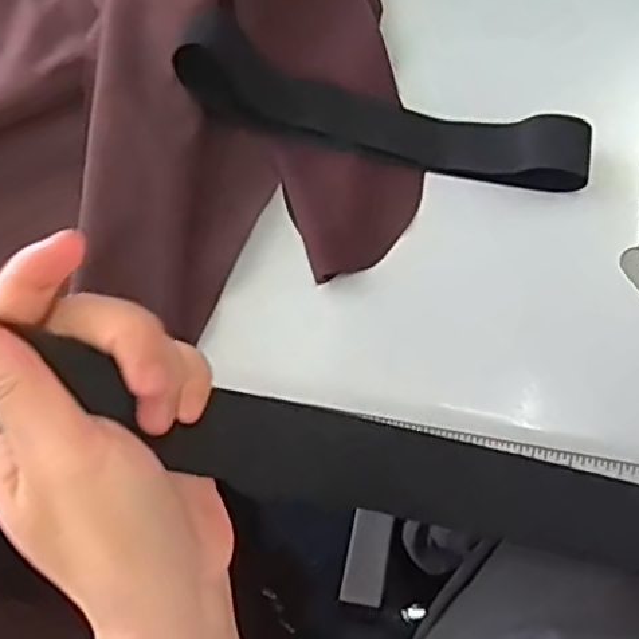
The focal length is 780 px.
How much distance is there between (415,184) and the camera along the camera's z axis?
0.44m

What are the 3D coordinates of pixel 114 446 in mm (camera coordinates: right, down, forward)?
(-64, 40, 254)

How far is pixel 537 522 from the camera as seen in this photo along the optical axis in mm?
289

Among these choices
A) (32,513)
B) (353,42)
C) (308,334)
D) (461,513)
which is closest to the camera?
(32,513)

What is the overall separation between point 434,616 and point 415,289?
0.32 m

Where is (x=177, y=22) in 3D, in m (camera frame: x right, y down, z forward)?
(-0.079, -0.171, 0.461)

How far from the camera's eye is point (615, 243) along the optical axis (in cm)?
41.3

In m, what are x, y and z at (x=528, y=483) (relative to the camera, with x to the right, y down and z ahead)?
(0.081, 0.064, 0.292)

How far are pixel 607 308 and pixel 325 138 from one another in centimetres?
18.2

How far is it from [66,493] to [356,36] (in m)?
0.33

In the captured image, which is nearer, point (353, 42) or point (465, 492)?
point (465, 492)

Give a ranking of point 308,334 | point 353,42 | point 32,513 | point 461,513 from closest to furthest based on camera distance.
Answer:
point 32,513, point 461,513, point 308,334, point 353,42

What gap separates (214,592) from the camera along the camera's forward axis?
28.0cm

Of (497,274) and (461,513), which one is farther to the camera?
(497,274)

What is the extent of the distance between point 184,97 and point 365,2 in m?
0.13

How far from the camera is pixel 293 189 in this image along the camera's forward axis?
1.434 feet

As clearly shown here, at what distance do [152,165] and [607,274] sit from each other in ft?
0.82

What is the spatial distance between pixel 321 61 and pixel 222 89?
0.07 m

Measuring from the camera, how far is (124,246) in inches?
16.39

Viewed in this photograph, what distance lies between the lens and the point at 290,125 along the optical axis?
1.443ft

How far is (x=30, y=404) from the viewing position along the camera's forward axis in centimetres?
24.9

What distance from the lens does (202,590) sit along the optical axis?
0.27 meters
